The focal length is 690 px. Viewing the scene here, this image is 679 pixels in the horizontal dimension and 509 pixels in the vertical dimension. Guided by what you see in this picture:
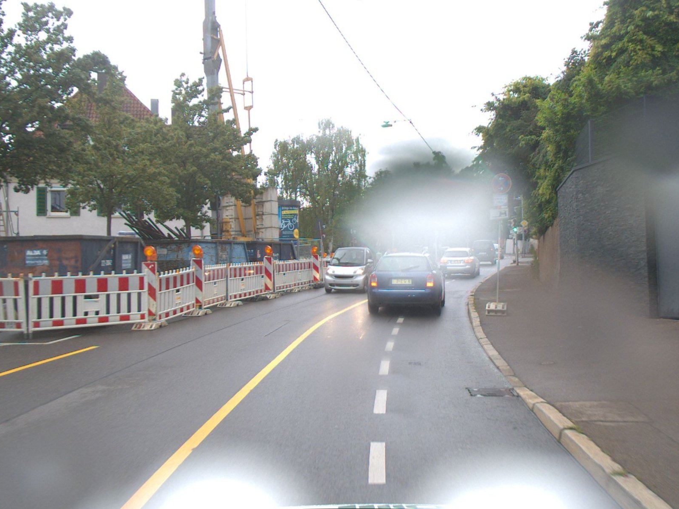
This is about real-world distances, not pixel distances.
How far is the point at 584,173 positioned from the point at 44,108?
11.4 metres

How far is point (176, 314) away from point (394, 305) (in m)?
4.76

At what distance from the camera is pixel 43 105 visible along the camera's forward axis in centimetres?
1353

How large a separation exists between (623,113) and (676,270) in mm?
6168

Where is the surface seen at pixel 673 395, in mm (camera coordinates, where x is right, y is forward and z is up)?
(3181, 6460, -1278)

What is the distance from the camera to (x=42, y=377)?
8.30 meters

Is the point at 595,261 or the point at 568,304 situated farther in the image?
the point at 568,304

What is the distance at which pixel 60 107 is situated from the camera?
1715 cm

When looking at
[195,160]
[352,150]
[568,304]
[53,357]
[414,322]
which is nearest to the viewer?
[53,357]

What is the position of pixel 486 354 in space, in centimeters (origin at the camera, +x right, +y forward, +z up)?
(219, 1015, -142)

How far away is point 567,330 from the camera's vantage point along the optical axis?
1134 cm

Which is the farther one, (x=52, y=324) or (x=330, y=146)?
(x=330, y=146)

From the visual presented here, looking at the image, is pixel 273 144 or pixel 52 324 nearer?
pixel 52 324

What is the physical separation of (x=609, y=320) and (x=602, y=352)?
3496 mm

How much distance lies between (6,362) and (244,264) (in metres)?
12.2

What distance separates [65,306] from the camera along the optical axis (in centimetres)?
1321

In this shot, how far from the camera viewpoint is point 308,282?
87.1 feet

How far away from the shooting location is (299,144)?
57754 mm

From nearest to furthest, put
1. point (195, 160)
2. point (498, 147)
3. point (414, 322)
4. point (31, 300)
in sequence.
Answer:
point (31, 300), point (414, 322), point (498, 147), point (195, 160)

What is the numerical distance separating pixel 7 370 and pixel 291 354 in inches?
148

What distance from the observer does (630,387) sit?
705 cm

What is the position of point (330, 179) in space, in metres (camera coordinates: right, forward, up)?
(-0.72, 54.92, 5.74)

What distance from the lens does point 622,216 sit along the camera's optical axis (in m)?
13.5
